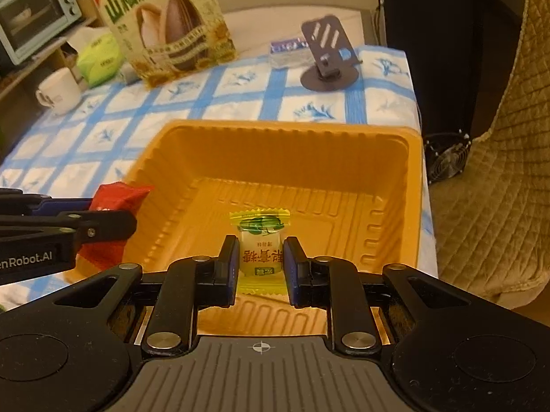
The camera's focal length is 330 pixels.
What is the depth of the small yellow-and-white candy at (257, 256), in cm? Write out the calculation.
Actual size ≈ 3.8 cm
Endpoints: (255, 295), (260, 207)
Size in pixels = sqrt((260 - 255)^2 + (295 - 207)^2) = 88 px
Depth = focal length * actual size / size in pixels = 330 * 3.8 / 88 = 14.2 cm
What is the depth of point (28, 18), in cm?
105.2
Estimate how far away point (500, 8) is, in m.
2.14
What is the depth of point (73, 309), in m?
0.06
